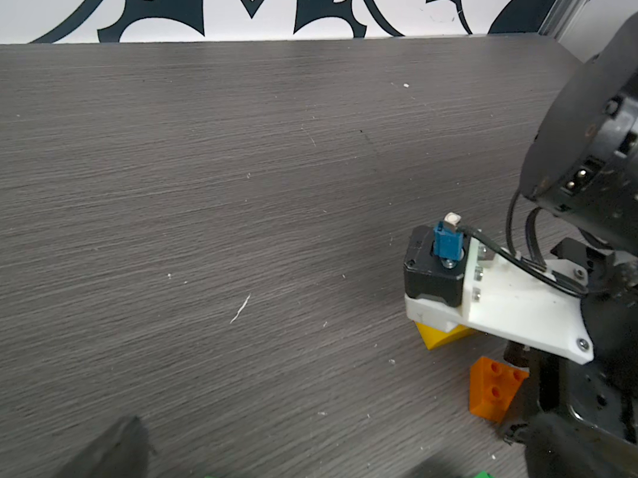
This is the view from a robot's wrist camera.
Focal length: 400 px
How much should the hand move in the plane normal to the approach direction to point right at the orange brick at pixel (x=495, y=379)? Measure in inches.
4.5 inches to the right; 5.1 inches down
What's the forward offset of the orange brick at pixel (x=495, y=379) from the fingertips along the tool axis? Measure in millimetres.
About 134 millimetres
